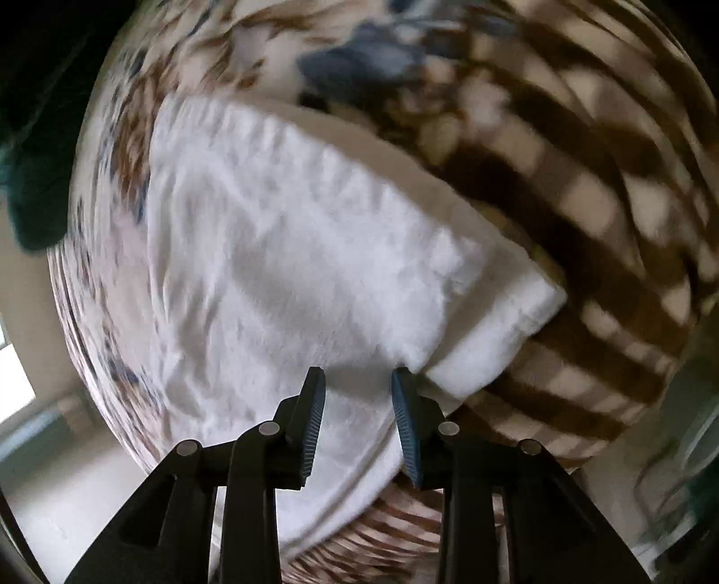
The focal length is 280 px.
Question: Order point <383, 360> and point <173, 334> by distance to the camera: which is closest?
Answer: point <383, 360>

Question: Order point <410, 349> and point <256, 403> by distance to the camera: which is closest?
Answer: point <410, 349>

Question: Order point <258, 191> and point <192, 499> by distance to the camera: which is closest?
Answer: point <192, 499>

